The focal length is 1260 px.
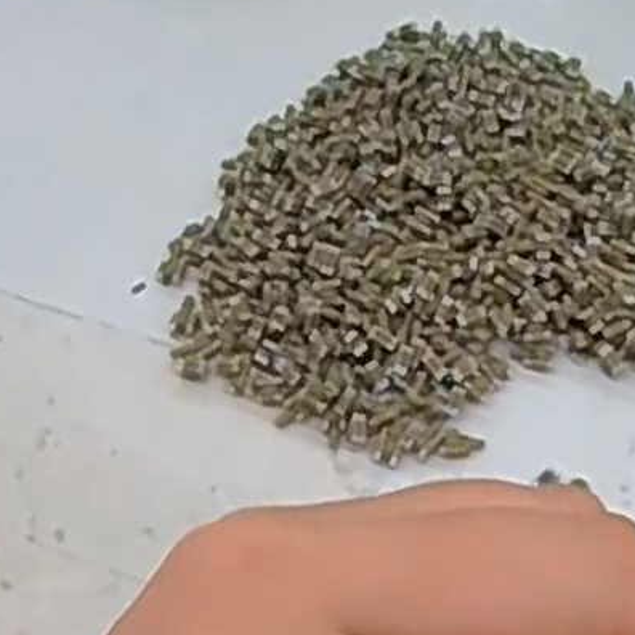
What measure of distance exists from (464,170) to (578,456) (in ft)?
0.22

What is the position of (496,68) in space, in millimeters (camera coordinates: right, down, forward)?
(41, -57, 283)

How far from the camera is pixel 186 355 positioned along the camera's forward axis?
0.26 metres

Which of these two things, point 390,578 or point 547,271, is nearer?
point 390,578

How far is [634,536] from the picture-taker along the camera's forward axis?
15.1 cm

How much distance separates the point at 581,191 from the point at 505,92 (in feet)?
0.10

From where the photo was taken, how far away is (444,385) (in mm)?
251

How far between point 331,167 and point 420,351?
0.153ft

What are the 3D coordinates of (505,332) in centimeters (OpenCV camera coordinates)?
(3.8, 0.3, 25.4)

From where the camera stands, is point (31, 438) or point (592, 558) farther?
point (31, 438)

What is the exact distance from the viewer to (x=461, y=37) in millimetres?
288

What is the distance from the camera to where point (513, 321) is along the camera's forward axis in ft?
0.83

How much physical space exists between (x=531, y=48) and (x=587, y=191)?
0.04 m

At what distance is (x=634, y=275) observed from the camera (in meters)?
0.25

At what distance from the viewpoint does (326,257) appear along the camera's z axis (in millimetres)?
260

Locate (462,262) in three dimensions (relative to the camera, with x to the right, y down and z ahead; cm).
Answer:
(3.0, -1.1, 25.6)

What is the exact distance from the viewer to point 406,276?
25.7cm

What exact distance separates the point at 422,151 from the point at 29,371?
0.310ft

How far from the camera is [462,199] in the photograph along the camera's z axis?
26.5cm
